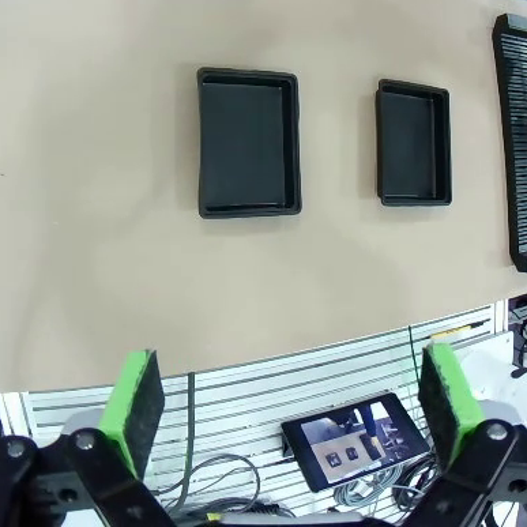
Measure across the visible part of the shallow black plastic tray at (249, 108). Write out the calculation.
Physical size ≈ 12.9 cm
Edges: (201, 143), (298, 142)
Size in the image = √((298 − 201)² + (143 − 142)²) = 97 px
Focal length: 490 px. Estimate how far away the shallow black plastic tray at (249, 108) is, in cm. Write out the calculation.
Distance from the camera = focal length × physical size ÷ size in the image = 490 × 12.9 ÷ 97 = 65.2 cm
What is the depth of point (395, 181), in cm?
75.0
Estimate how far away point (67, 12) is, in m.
0.550
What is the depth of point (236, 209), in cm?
62.6
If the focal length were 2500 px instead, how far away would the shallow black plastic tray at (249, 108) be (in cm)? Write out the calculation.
Distance from the camera = focal length × physical size ÷ size in the image = 2500 × 12.9 ÷ 97 = 332.5 cm
